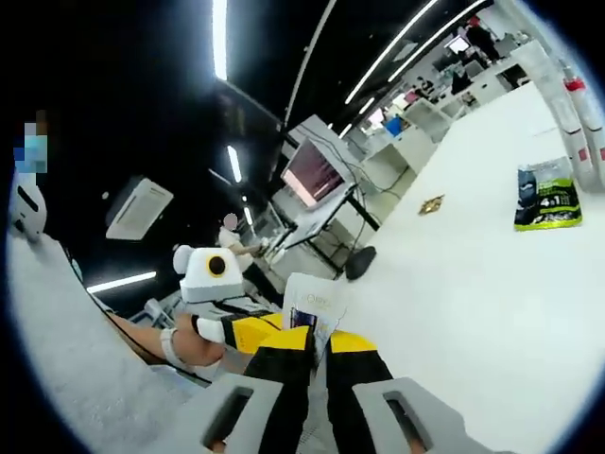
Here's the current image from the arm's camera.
In camera coordinates, pixel column 349, row 309 has a depth of 0.365 m.
Out of pixel column 377, row 76 and pixel column 230, row 329, closest to the camera is pixel column 230, row 329.
The camera sees pixel column 213, row 149 at a depth of 2.674 m.
Comparing pixel column 425, row 361 and pixel column 318, row 292, the smaller distance from the camera belongs to pixel column 318, row 292.
By my estimate, pixel column 350, row 159 is 4.025 m from the camera.
